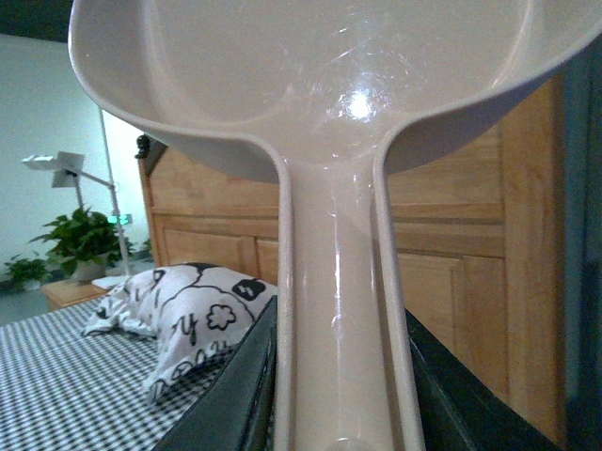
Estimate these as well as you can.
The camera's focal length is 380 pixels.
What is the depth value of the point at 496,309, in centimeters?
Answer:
55.5
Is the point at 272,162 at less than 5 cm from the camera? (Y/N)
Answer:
N
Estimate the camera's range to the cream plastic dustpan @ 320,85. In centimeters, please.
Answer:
17.3
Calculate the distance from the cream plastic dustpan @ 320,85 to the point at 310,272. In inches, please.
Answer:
4.3
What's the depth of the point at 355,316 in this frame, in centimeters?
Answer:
8.8
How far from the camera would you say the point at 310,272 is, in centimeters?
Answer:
9.5
